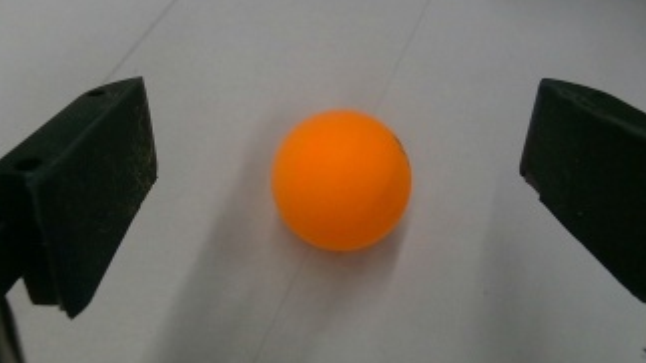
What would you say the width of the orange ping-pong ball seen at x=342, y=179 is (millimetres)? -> 37
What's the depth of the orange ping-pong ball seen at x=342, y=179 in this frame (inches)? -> 4.3
